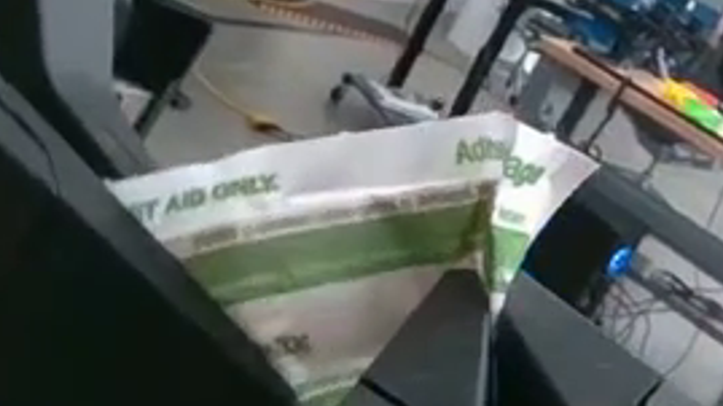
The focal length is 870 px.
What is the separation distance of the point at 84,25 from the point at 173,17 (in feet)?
0.181

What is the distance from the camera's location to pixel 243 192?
10.9 cm

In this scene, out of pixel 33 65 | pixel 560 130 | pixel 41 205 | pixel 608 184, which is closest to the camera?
pixel 41 205

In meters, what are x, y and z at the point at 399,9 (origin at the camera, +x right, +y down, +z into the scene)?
(0.244, -1.224, 5.416)

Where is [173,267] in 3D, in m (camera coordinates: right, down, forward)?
(-0.022, 0.007, 0.104)

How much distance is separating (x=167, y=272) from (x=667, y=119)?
290.0cm

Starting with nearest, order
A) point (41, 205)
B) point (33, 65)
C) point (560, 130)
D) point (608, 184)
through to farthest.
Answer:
point (41, 205), point (33, 65), point (608, 184), point (560, 130)

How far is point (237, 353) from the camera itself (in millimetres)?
100

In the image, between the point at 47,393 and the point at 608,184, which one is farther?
the point at 608,184

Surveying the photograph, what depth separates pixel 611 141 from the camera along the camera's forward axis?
3.651 meters

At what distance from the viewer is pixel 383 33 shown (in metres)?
5.129

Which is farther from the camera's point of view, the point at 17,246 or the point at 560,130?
the point at 560,130

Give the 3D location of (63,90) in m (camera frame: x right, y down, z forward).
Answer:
(-0.041, -0.016, 0.121)

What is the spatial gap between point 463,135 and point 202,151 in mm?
2885

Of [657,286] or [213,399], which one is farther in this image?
[657,286]

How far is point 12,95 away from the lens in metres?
0.102

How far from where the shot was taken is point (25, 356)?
3.83 inches

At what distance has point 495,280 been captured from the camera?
0.325 feet

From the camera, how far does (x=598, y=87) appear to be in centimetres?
321.6

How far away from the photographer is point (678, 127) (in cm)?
276.4

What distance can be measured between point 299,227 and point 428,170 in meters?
0.017

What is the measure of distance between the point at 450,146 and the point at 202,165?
3.1cm
